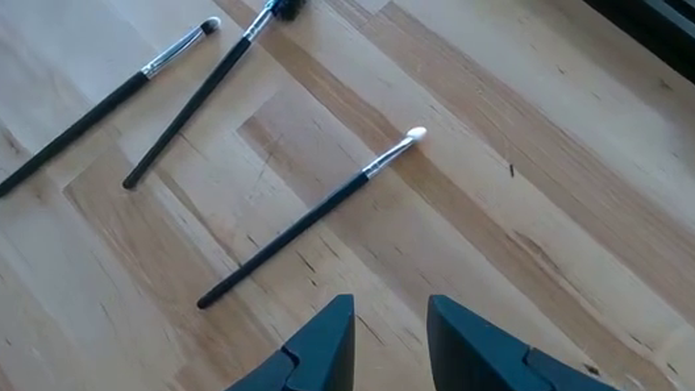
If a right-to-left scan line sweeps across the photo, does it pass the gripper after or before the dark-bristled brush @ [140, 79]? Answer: Before
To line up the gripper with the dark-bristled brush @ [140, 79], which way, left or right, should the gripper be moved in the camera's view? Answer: Left
